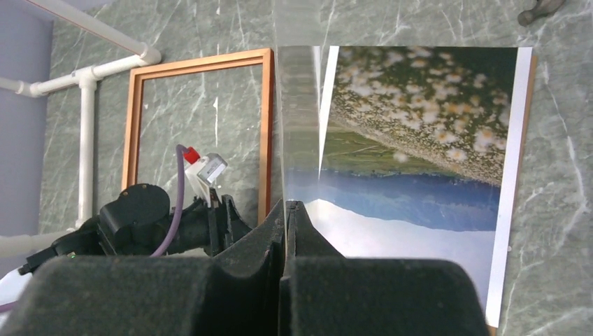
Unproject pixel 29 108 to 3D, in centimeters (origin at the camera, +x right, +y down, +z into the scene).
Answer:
(-67.8, -14.5, 74.7)

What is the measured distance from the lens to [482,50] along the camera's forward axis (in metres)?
0.450

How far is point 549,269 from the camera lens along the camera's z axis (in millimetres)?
402

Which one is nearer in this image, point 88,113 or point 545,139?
point 545,139

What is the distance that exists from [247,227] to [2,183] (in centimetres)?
65.9

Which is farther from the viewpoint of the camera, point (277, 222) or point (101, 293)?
point (277, 222)

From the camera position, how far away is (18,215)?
0.715 metres

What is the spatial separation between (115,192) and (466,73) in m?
0.716

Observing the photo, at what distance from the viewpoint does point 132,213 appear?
333 millimetres

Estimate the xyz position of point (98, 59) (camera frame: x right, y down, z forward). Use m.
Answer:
(-0.484, -0.254, 0.715)

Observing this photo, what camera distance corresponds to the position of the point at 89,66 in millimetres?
724

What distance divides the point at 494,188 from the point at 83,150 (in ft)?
2.626

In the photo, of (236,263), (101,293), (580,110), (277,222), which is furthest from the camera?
(580,110)

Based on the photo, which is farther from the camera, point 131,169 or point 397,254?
point 131,169

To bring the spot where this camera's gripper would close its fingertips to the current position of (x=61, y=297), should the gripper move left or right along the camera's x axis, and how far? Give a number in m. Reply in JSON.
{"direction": "left", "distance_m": 0.019}

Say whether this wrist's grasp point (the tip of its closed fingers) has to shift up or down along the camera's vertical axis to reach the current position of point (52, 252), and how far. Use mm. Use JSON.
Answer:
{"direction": "down", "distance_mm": 78}

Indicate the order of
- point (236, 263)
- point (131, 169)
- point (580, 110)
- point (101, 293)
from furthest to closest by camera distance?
1. point (131, 169)
2. point (580, 110)
3. point (236, 263)
4. point (101, 293)

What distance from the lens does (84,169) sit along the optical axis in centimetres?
66.5

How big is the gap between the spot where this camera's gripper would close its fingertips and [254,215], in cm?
41.3

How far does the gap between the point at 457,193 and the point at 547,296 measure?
0.563 ft

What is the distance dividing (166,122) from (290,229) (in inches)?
24.00

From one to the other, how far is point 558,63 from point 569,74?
0.83 inches

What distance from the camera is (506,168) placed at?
0.426m

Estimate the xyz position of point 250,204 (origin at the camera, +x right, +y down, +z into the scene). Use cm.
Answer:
(-9.3, 6.9, 55.3)

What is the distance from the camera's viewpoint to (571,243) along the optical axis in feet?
1.305

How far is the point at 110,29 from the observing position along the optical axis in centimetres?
53.7

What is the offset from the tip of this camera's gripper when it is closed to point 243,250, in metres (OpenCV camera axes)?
(-0.011, 0.004, -0.066)
